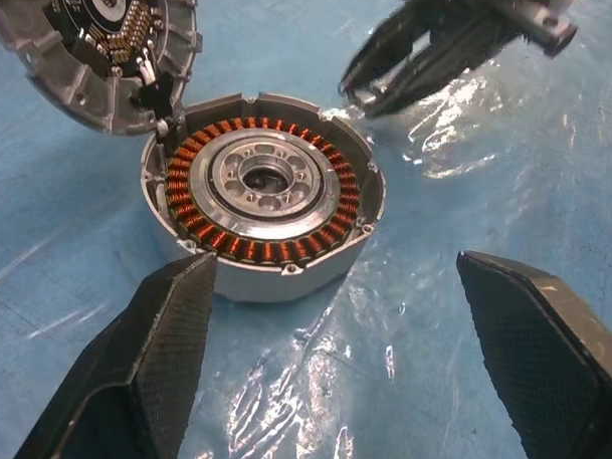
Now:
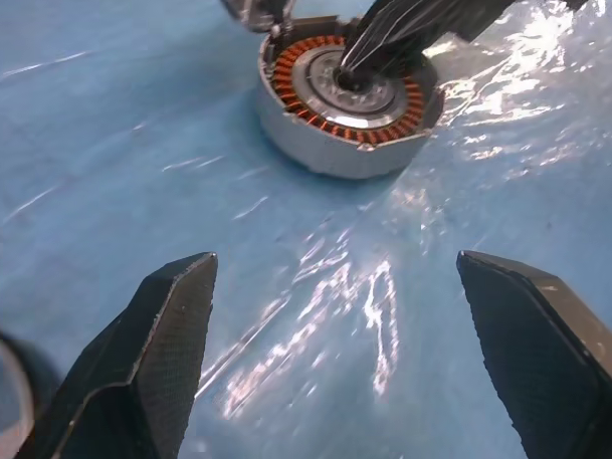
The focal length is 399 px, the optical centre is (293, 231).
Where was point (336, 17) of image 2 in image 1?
[240, 95]
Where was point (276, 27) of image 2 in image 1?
[163, 123]
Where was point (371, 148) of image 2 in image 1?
[298, 269]
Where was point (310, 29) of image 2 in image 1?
[208, 115]
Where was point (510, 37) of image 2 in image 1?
hidden
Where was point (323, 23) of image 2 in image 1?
[224, 104]
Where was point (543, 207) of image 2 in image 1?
hidden
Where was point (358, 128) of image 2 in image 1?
[281, 239]
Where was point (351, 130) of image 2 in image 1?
[272, 243]
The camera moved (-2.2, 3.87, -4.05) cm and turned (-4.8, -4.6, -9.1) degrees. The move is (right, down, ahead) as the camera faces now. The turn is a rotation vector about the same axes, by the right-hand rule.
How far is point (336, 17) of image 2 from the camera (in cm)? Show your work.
Same point in image 1: (240, 95)
Lens distortion: small
Corrected for the turn = (240, 95) rotated by (4.8, 4.6, 9.1) degrees = (296, 53)
Parallax in x = 296 - 336 = -40 px
Pixels from centre = 296 - 293 = 3 px
Depth = (focal length · move right - pixels from centre · move ahead) / parallax = (399 · (-2.2) - 3 · (-4.05)) / (-40) = (-877.8 - (-12.15)) / (-40) = -865.65 / (-40) = 21.6 cm
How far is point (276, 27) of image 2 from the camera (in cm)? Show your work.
Same point in image 1: (163, 123)
Lens distortion: small
Corrected for the turn = (163, 123) rotated by (4.8, 4.6, 9.1) degrees = (216, 72)
Parallax in x = 216 - 276 = -60 px
Pixels from centre = 216 - 293 = -77 px
Depth = (focal length · move right - pixels from centre · move ahead) / parallax = (399 · (-2.2) - (-77) · (-4.05)) / (-60) = (-877.8 - 311.85) / (-60) = -1189.65 / (-60) = 19.8 cm
